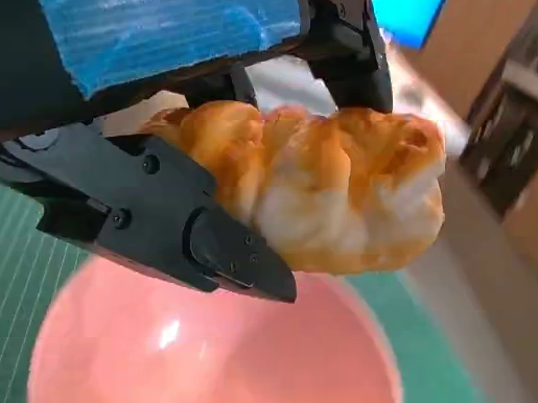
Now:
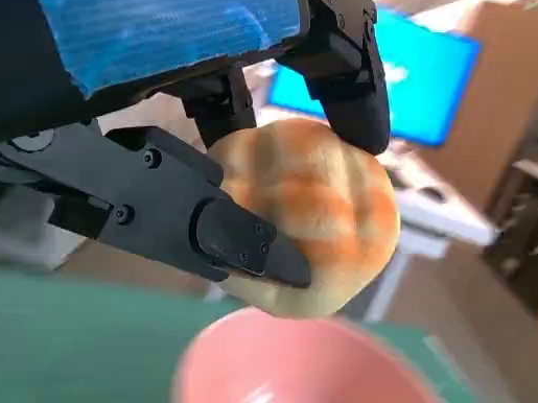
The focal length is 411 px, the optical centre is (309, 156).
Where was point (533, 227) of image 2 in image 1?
[511, 135]
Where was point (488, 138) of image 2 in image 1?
[479, 42]
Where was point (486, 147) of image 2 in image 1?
[475, 52]
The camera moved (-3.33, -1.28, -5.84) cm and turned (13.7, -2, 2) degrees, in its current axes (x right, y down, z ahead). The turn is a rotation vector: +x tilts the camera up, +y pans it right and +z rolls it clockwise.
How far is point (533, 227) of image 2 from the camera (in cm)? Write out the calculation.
Same point in image 1: (511, 135)
Lens distortion: small
Corrected for the turn = (511, 135) rotated by (-13.7, 2, -2) degrees = (533, 227)
Parallax in x = 533 − 533 = 0 px, too small to triangulate
Depth by eye ≈ 278.8 cm
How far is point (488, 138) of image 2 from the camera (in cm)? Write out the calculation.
Same point in image 1: (479, 42)
Lens distortion: small
Corrected for the turn = (479, 42) rotated by (-13.7, 2, -2) degrees = (487, 136)
Parallax in y = 136 − 138 = -2 px, too small to triangulate
Depth by eye ≈ 326.4 cm
